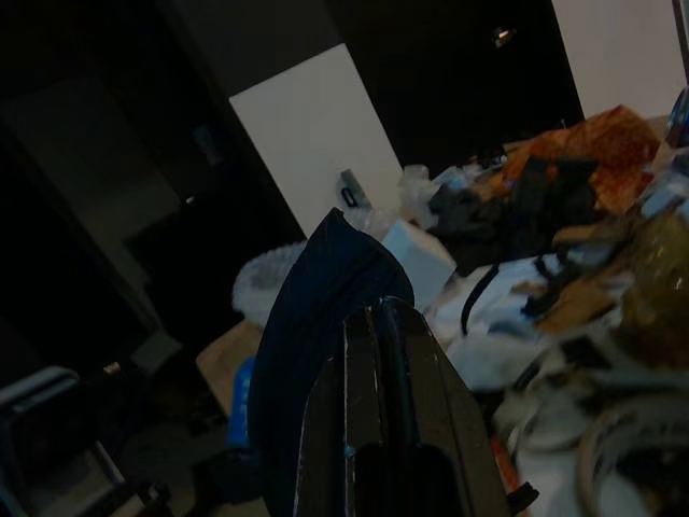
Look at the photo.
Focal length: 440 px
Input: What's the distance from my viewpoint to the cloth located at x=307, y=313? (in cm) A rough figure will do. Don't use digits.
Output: twelve centimetres
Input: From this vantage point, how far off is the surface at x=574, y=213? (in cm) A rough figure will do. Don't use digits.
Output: fifty-one centimetres
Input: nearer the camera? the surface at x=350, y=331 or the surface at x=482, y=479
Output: the surface at x=482, y=479
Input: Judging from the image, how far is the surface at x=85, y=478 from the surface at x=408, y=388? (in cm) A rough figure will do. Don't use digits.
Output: twenty-one centimetres
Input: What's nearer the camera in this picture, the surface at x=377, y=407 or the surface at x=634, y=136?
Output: the surface at x=377, y=407
